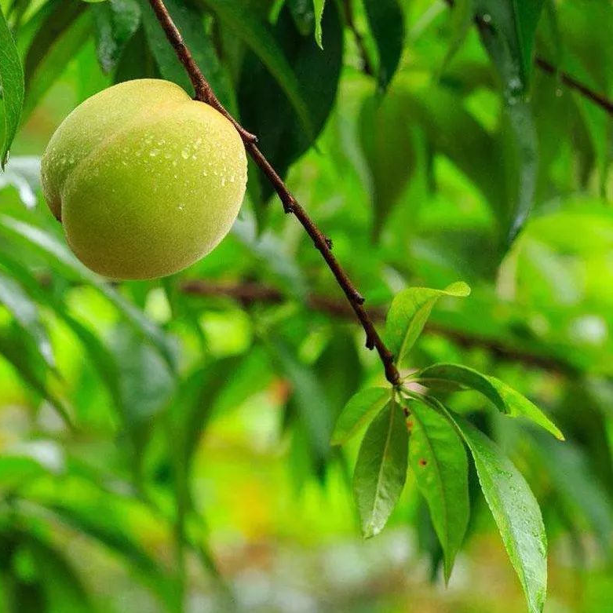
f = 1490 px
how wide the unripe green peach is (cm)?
5.4 cm.
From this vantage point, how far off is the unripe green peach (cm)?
39.7 cm.
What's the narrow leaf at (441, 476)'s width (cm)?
1.5 cm.
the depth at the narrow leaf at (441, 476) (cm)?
42.8 cm.
